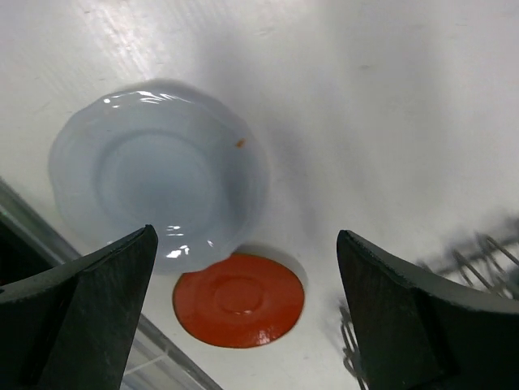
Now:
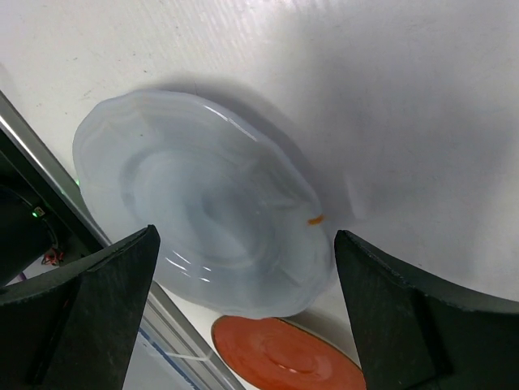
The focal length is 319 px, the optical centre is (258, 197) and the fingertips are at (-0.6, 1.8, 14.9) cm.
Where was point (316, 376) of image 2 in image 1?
[264, 306]
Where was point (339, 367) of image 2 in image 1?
[282, 284]
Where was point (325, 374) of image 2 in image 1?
[271, 299]
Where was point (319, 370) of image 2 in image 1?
[266, 299]
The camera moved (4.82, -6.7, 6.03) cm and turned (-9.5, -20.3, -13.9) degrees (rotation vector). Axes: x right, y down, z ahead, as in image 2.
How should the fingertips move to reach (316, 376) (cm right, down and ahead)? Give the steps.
Same point in image 1: (264, 306)
Lens distortion: small
Corrected for the turn = (264, 306) rotated by (9.5, 20.3, 13.9) degrees = (358, 266)
Shift in y = 266 − 376 = -110 px
Pixels from centre = 266 − 197 = 69 px
Depth = (focal length × move down − pixels from centre × move ahead) ÷ shift = (319 × (-6.7) − 69 × 6.03) ÷ (-110) = (-2137.3 − 416.07) ÷ (-110) = -2553.37 ÷ (-110) = 23.2 cm
Right of the camera ≈ 4.3 cm
Down from the camera ≈ 13.2 cm
Offset = (right, down, depth) − fingertips = (4.3, 13.2, 23.2) − (-0.6, 1.8, 14.9) = (4.9, 11.4, 8.3) cm
Between the fingers? no
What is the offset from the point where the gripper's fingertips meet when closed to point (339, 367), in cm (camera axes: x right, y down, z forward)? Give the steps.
Same point in image 1: (282, 284)
Lens distortion: small
Corrected for the turn = (282, 284) rotated by (9.5, 20.3, 13.9) degrees = (383, 251)
Shift in y = 251 − 367 = -116 px
Pixels from centre = 251 − 197 = 54 px
Depth = (focal length × move down − pixels from centre × move ahead) ÷ shift = (319 × (-6.7) − 54 × 6.03) ÷ (-116) = (-2137.3 − 325.62) ÷ (-116) = -2462.92 ÷ (-116) = 21.2 cm
Right of the camera ≈ 5.5 cm
Down from the camera ≈ 11.4 cm
Offset = (right, down, depth) − fingertips = (5.5, 11.4, 21.2) − (-0.6, 1.8, 14.9) = (6.1, 9.6, 6.3) cm
Between the fingers? no
